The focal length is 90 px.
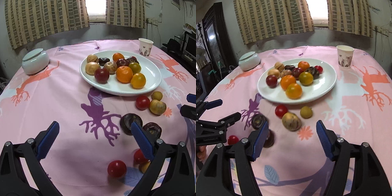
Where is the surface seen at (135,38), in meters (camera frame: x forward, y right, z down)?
(0.908, 0.469, -0.734)

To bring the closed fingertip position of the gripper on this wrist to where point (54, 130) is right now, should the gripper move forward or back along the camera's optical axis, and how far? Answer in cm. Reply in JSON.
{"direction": "back", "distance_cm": 3.5}

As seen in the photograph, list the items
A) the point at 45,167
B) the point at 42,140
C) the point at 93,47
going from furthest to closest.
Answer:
the point at 93,47 > the point at 45,167 > the point at 42,140

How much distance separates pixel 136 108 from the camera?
0.635 feet

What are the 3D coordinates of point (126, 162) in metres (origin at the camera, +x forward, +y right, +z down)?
(0.124, 0.048, 0.110)

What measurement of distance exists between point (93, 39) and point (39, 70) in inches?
31.11

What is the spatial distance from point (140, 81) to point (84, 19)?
2.876ft

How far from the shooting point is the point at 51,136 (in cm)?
8.6

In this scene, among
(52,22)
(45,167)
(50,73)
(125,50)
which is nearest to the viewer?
(45,167)

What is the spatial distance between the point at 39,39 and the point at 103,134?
1.106m

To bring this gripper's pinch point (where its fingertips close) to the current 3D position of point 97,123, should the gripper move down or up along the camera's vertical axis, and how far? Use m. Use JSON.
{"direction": "down", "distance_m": 0.019}

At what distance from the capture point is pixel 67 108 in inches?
7.96

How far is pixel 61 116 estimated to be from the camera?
0.189m

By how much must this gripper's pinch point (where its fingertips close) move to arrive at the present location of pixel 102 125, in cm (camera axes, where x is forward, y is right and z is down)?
(4.3, 1.3, 2.2)

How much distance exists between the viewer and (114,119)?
180 millimetres

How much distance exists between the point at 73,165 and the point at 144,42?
0.463m

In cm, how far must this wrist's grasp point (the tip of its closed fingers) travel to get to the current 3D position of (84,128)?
5.2

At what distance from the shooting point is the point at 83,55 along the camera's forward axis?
1.248ft

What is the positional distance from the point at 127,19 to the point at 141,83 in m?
0.841

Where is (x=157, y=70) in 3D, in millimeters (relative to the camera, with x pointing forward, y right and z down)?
(244, 194, -86)

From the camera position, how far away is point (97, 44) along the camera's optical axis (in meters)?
0.464

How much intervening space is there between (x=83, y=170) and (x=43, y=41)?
112.3 cm

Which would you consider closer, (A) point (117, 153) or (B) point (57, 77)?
(A) point (117, 153)

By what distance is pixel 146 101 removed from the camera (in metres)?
0.177

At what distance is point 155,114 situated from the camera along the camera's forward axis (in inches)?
7.10

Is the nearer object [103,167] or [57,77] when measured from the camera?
[103,167]

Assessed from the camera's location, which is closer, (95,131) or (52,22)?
(95,131)
